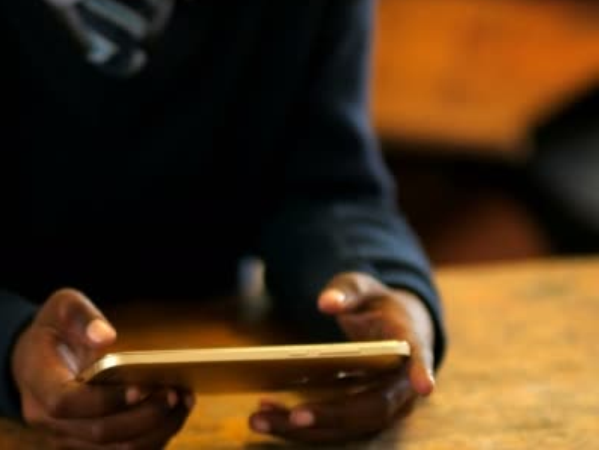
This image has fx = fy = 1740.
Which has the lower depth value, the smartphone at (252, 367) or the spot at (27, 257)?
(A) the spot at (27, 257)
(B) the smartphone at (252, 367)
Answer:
(B) the smartphone at (252, 367)
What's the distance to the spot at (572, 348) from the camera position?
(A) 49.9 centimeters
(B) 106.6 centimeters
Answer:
(B) 106.6 centimeters
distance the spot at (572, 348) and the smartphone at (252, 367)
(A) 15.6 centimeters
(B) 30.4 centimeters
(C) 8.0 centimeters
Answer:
(B) 30.4 centimeters
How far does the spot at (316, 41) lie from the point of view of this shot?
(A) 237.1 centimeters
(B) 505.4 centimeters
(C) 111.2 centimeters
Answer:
(C) 111.2 centimeters
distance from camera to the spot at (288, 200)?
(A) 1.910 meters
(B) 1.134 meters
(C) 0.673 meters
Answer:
(B) 1.134 meters
